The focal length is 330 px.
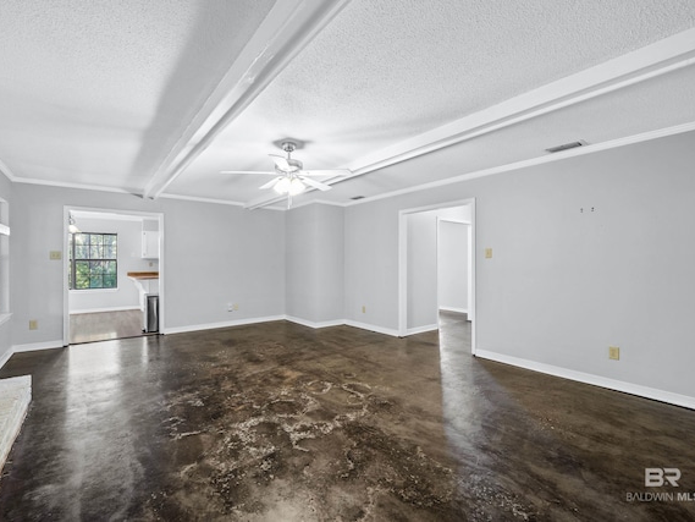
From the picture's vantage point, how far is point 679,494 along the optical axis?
1.89 m

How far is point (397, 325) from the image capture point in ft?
18.5

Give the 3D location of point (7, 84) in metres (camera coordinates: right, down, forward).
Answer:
(-2.34, -1.21, 2.22)

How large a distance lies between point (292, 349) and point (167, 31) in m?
3.93

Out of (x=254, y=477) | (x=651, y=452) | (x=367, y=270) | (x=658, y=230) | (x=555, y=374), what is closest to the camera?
(x=254, y=477)

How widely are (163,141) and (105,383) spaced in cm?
255

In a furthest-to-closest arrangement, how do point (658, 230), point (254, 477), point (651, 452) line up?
point (658, 230) → point (651, 452) → point (254, 477)

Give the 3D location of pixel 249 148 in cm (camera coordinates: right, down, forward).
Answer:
(-101, -115, 339)

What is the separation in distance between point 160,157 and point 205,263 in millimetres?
2741

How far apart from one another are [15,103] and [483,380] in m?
4.82

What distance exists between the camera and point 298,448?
2251 mm

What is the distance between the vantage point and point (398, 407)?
2.91 meters

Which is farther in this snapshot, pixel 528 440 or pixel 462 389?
pixel 462 389

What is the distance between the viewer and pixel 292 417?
269 centimetres

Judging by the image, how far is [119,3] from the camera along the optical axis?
1.54 meters

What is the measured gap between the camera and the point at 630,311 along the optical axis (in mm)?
3298

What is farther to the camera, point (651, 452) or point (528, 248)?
point (528, 248)

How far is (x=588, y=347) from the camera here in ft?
11.7

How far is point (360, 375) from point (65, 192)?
509 cm

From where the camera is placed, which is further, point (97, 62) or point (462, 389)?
point (462, 389)

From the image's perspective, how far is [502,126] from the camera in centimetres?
272

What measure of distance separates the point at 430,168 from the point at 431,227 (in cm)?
211

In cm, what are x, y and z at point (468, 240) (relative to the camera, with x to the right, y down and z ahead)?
(298, -51, 842)
